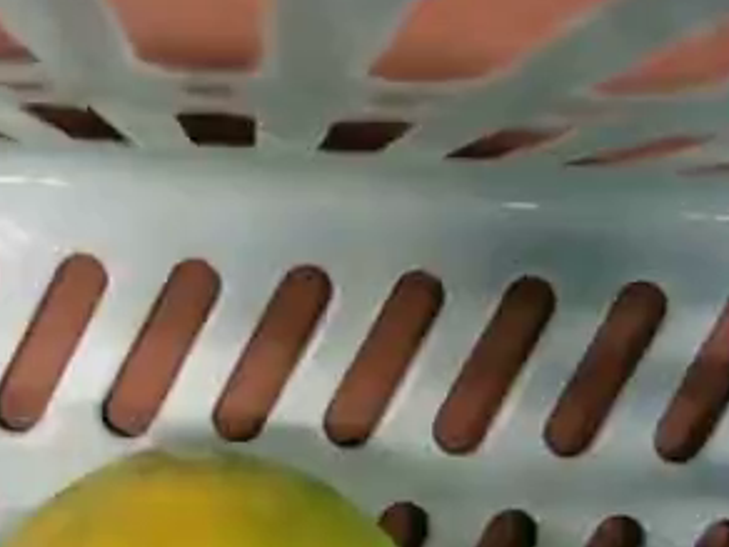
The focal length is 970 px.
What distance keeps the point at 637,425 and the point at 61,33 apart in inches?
6.05

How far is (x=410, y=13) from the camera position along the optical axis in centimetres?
6.7

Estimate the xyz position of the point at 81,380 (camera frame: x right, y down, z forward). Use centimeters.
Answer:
(-5.6, 2.1, 18.5)

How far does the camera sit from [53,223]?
0.592 ft

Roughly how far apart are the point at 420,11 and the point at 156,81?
38 mm

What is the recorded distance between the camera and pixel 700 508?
0.202 meters

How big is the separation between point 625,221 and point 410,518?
72 millimetres

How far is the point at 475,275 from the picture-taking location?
192mm

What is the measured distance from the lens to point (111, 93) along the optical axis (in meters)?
0.103

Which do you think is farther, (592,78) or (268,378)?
(268,378)

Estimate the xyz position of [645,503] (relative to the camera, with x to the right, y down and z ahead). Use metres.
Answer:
(0.056, 0.046, 0.200)

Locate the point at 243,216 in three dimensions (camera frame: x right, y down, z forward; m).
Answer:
(-0.023, -0.011, 0.185)

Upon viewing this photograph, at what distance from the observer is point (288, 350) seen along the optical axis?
189 millimetres

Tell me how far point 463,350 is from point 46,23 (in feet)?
0.438

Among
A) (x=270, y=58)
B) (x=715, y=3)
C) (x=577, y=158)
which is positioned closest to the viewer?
(x=715, y=3)

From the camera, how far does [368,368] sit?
19.1cm

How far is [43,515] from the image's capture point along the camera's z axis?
13.3 cm

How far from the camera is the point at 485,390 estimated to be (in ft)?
0.638

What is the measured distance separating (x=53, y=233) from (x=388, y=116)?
0.092 m

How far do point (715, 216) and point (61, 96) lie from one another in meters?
0.133

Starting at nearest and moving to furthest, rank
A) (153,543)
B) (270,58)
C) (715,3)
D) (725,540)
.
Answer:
(715,3) → (270,58) → (153,543) → (725,540)

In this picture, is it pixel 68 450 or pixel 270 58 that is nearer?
pixel 270 58

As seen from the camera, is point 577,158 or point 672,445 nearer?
point 577,158
